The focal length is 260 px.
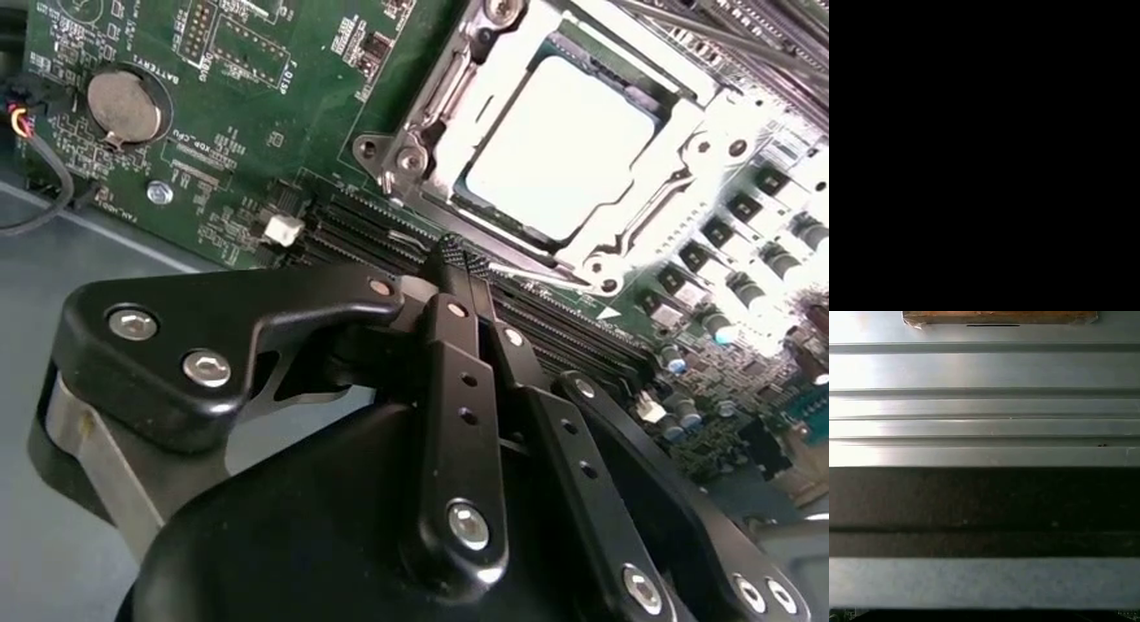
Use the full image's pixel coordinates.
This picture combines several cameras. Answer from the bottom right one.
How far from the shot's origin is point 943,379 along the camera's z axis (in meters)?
0.21

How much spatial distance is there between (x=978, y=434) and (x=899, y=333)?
0.353 feet

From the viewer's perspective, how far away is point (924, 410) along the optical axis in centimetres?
21.1

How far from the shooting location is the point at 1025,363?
218 mm

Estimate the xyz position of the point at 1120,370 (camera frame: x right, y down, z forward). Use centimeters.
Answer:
(11.4, -8.0, 22.2)

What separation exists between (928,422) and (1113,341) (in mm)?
170

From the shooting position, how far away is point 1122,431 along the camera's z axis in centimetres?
22.5

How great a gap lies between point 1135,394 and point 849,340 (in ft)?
0.81

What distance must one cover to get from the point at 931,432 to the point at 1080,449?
127mm

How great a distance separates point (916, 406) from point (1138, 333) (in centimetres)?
19.7

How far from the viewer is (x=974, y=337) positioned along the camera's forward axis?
21.6 centimetres

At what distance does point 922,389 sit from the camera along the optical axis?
0.21 m

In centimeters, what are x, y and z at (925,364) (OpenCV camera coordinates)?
(-5.0, -8.5, 21.2)

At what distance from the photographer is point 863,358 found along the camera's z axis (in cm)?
20.9

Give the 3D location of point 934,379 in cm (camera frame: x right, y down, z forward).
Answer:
(-4.1, -7.2, 21.2)

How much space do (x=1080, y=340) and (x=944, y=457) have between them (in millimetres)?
151

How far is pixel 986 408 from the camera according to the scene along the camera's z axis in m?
0.21

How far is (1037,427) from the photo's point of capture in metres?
0.22
